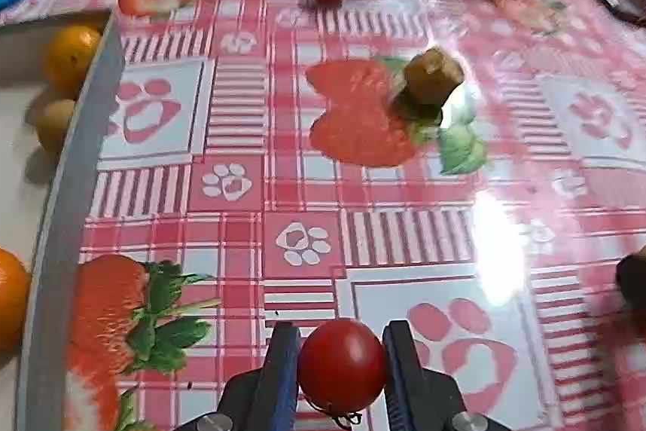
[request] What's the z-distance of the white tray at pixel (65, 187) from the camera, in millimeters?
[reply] 138
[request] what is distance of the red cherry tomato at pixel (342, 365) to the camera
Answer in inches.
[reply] 4.0
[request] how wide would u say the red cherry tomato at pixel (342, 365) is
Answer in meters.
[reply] 0.022
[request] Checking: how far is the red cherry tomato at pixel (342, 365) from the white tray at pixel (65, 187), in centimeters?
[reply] 11.0
